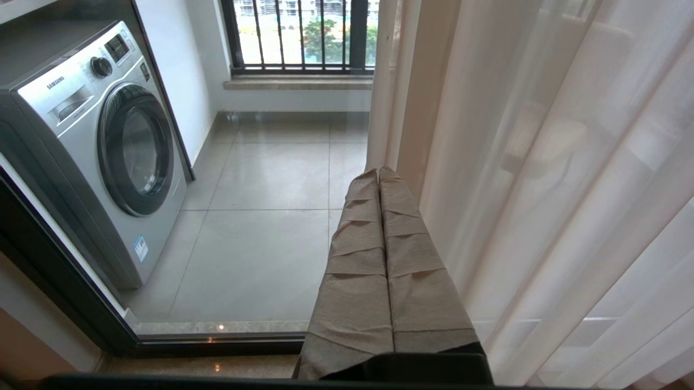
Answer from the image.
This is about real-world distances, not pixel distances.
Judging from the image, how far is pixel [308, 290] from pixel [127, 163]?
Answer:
Approx. 763 mm
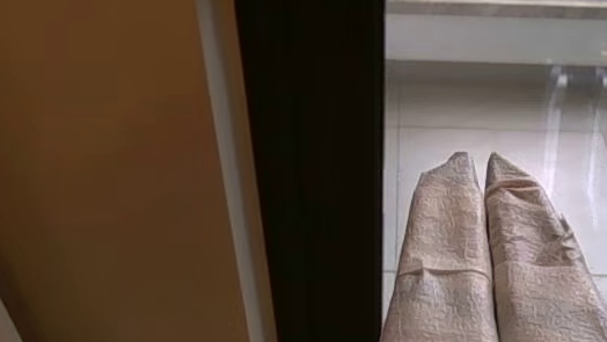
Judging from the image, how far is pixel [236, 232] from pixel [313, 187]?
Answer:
Approx. 99 mm
